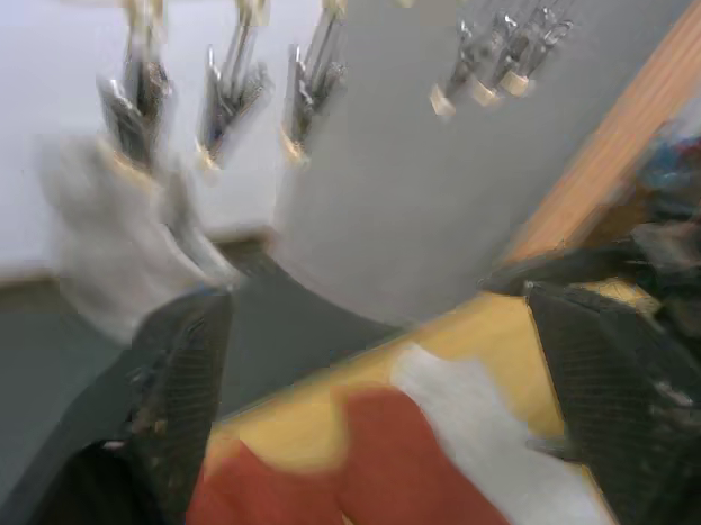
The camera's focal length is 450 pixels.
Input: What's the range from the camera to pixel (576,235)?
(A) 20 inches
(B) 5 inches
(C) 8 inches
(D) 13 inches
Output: (A) 20 inches
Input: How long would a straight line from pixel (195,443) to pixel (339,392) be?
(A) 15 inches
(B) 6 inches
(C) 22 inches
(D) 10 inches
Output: (D) 10 inches
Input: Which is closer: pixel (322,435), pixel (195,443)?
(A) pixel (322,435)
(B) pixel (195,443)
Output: (B) pixel (195,443)
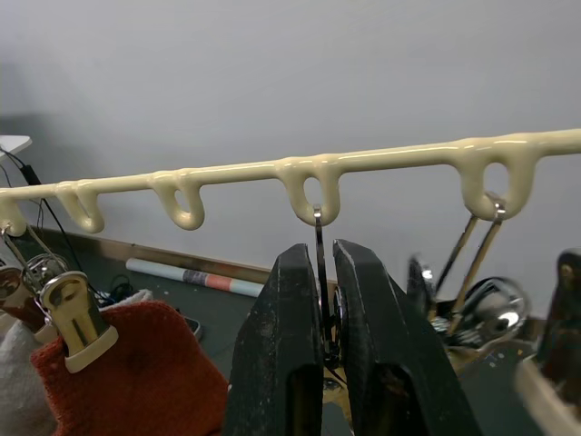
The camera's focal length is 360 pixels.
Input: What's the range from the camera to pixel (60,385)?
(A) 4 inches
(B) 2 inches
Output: (A) 4 inches
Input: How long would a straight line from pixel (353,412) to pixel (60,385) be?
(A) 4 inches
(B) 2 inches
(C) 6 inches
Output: (A) 4 inches
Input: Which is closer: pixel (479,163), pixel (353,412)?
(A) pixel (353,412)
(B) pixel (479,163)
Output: (A) pixel (353,412)
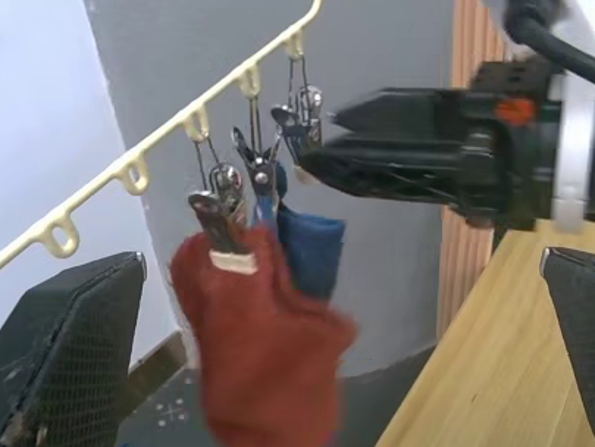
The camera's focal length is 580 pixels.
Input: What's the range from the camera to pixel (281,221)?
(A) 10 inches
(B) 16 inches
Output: (A) 10 inches
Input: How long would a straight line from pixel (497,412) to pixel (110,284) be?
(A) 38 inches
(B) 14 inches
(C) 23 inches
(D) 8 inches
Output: (B) 14 inches
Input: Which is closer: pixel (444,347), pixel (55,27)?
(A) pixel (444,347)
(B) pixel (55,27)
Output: (A) pixel (444,347)
